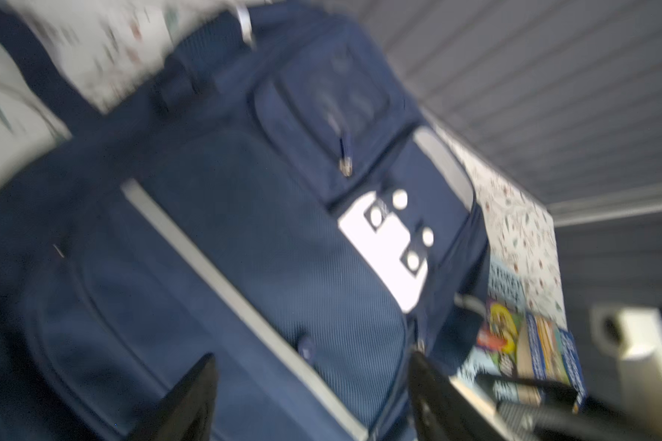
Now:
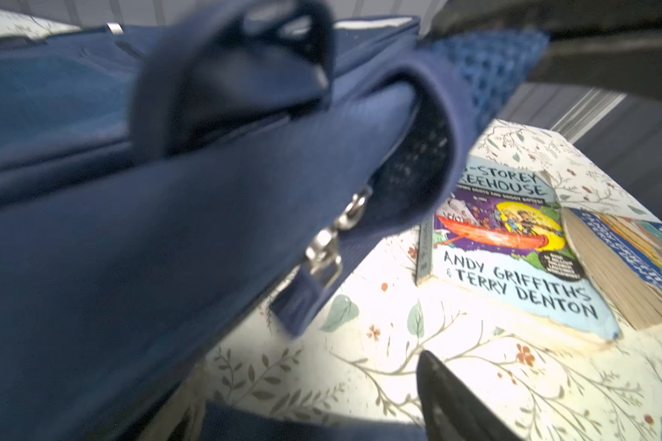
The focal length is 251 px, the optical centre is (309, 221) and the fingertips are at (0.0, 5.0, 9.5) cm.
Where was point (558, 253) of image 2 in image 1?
[508, 356]
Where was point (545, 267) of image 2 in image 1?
[497, 364]
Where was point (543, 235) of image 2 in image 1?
[506, 339]
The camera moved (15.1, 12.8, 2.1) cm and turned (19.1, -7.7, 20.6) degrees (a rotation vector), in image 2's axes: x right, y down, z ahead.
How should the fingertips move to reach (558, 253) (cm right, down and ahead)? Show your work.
Match in image 1: (508, 356)
Lens distortion: small, but non-square pixels can throw off triangulation
Depth ≈ 22.2 cm
Right of the camera ≈ 22.1 cm
Down from the camera ≈ 2.7 cm
From the fingertips = (right, down, depth) − fingertips = (22.1, 2.7, 22.2) − (0.0, 5.0, 9.5) = (22.1, -2.3, 12.7) cm
Between the fingers? no
